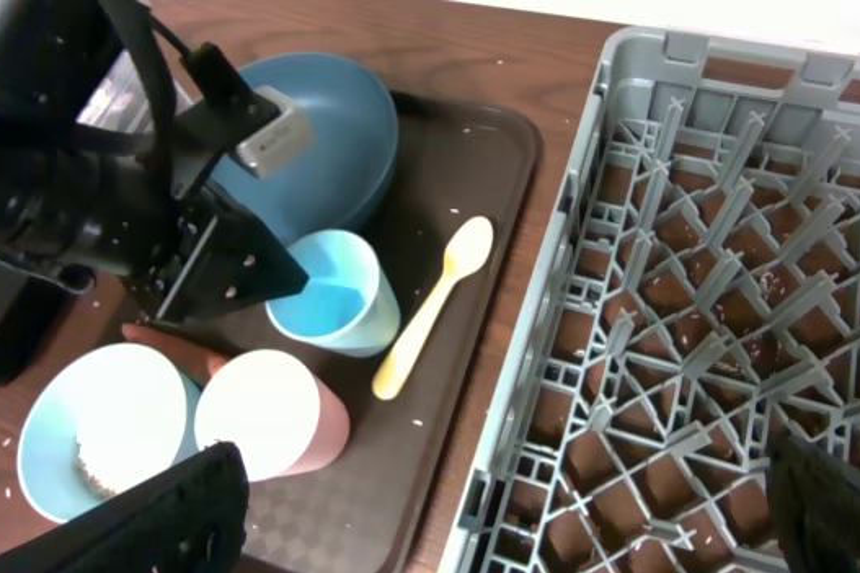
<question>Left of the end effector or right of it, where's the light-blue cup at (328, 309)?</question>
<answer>In this image, the light-blue cup at (328, 309) sits on the gripper's left.</answer>
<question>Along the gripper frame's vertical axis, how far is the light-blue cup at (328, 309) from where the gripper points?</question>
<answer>The gripper's vertical error to the light-blue cup at (328, 309), expressed in its own frame, is 9.7 centimetres down.</answer>
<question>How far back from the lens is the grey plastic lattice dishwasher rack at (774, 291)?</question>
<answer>The depth of the grey plastic lattice dishwasher rack is 38.9 centimetres.</answer>
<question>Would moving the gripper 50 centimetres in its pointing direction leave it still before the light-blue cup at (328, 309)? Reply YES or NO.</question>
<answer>NO</answer>
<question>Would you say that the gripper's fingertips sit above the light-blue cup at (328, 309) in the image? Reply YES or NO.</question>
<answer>NO.</answer>
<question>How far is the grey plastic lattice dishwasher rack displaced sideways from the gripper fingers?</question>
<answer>The lateral move that lines the hand up with the grey plastic lattice dishwasher rack is 20.4 centimetres to the right.</answer>
